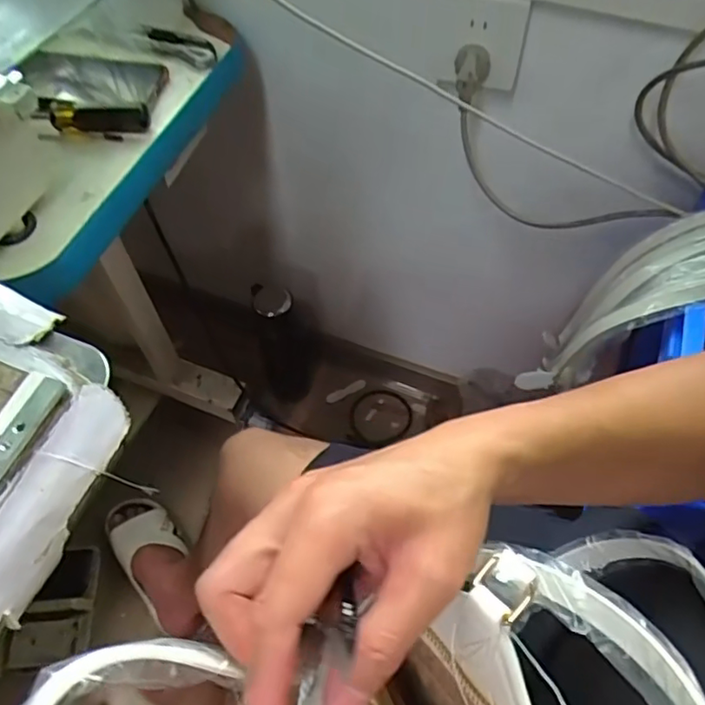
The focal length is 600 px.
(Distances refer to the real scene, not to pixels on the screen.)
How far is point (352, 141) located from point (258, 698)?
2.117ft

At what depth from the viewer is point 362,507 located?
237 mm

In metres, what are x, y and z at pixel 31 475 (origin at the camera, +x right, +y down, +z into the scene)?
(-0.153, 0.059, 0.286)

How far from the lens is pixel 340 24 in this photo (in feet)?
2.055

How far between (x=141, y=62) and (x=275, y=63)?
14.8 centimetres

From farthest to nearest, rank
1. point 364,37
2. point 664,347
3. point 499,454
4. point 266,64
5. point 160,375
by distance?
point 160,375 > point 266,64 > point 364,37 > point 664,347 > point 499,454

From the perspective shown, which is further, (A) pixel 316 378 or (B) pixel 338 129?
(A) pixel 316 378

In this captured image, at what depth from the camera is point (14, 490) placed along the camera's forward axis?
0.923 ft

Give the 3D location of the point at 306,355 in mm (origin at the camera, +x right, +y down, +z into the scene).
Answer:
(-90, 6, 1176)

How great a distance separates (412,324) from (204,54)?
0.570 metres

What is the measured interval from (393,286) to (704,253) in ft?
1.665

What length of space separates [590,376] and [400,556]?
1.674 ft

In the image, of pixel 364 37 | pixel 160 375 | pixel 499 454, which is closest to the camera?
pixel 499 454

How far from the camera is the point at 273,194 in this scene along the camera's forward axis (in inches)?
35.79

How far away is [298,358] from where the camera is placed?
3.844 feet

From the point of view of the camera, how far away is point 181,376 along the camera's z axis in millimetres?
1065

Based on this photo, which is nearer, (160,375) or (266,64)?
(266,64)

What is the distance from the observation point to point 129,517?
1.056 meters

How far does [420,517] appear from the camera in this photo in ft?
0.795

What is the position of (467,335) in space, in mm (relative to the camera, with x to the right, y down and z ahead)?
(195, -29, 1011)

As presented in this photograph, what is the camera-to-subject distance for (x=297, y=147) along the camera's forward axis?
31.30 inches

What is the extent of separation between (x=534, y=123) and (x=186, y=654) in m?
0.632
